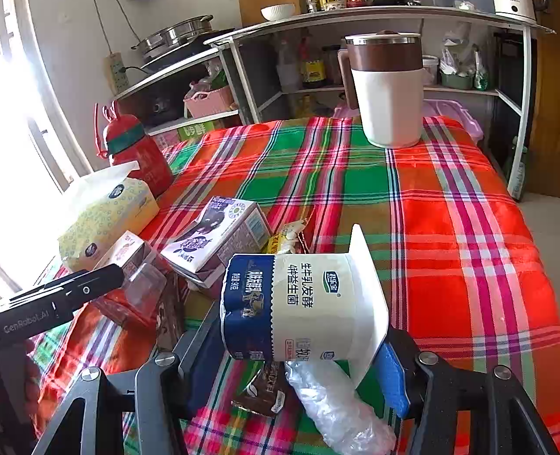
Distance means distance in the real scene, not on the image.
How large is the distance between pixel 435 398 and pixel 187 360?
7.4 cm

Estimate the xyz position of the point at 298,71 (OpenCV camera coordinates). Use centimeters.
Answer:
(7.4, -68.4, 103.6)

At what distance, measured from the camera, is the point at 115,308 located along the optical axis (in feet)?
0.570

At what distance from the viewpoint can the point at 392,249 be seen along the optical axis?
0.178 metres

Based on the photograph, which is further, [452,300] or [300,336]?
[452,300]

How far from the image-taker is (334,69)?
3.284ft

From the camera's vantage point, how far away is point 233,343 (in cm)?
9.8

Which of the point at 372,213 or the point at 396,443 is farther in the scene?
the point at 372,213

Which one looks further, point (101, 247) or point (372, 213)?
point (101, 247)

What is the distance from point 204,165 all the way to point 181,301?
0.776 ft

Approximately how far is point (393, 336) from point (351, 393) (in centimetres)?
3.9

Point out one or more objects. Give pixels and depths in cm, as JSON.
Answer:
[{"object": "yogurt cup", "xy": [302, 308], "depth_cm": 9.3}, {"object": "table", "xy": [448, 225], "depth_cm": 17.8}]

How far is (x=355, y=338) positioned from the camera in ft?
0.302

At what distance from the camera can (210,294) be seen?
182mm

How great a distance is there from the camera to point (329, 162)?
29.3 centimetres

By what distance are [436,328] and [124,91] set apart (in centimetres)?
142.1

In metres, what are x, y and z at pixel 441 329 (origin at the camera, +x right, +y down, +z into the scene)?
(0.092, 0.058, 0.125)

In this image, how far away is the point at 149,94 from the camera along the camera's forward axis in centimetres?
113.0
